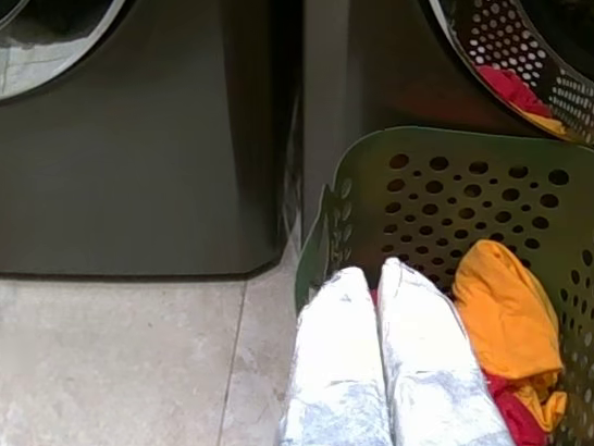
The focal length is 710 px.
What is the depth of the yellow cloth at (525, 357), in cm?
73.1
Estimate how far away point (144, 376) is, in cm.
85.9
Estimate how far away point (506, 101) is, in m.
0.636
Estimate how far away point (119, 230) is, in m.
0.842
